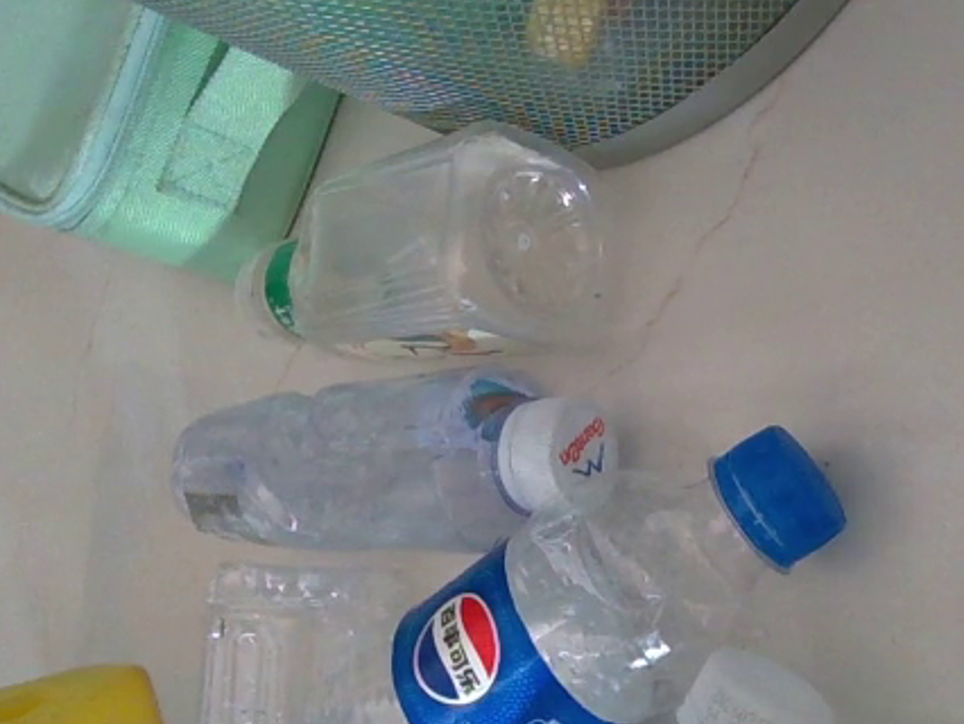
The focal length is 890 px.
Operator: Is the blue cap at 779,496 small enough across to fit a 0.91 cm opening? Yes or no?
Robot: no
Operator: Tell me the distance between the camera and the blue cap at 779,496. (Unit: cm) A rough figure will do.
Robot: 20 cm
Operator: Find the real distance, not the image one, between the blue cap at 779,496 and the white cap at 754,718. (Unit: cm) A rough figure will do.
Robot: 5 cm
